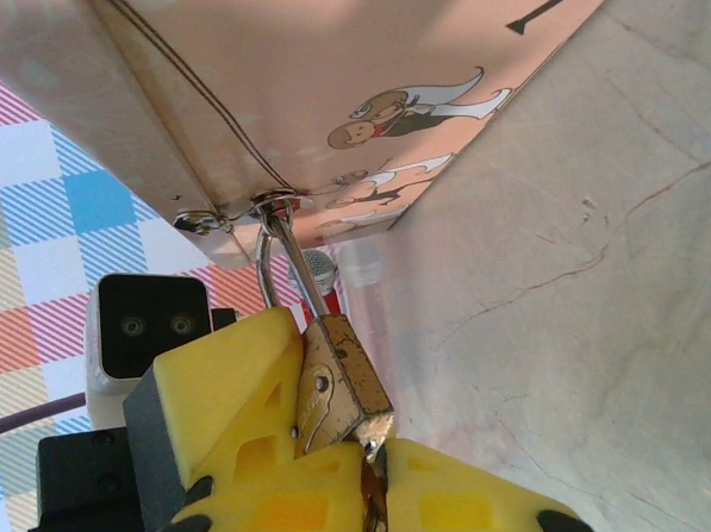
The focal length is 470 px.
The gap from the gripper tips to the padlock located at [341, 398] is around 0.015 m.
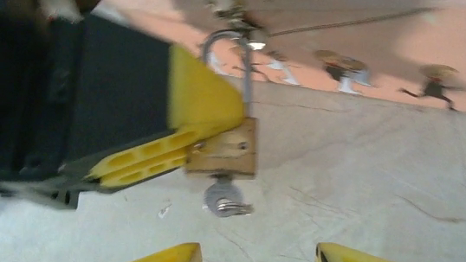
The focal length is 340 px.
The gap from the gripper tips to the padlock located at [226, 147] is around 0.057 m.
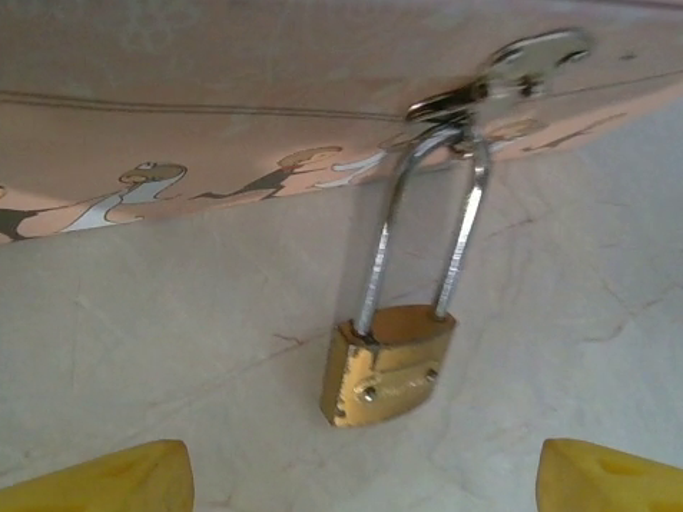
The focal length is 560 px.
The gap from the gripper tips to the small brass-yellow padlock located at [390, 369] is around 0.035 m.
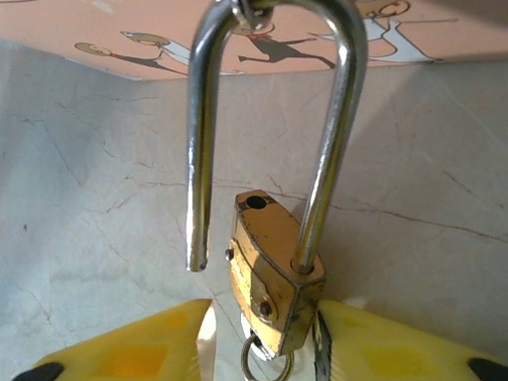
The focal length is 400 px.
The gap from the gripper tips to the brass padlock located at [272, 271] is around 0.017 m.
